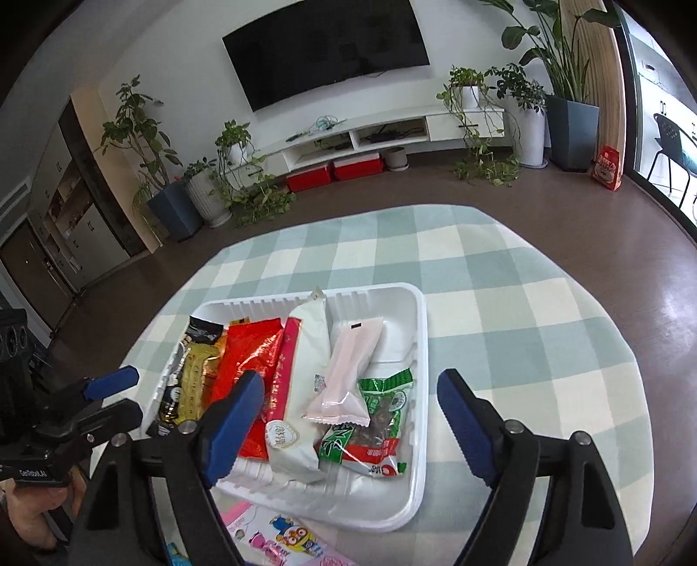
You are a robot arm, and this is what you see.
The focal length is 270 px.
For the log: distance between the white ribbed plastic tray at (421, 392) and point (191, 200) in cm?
235.9 cm

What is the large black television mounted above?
It is mounted on the wall above a long, low white cabinet.

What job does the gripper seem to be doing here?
Sorting packaged snacks into a tray

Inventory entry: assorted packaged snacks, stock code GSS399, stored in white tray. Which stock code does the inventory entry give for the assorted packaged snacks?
The stock code given is GSS399.

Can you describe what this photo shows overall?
A gripper is held over a table with a checked cloth, where a white plastic tray holds several packaged items in colourful wrappers. Behind the table is a room with a brown floor, a wall-mounted television, a low white cabinet and a number of potted plants.

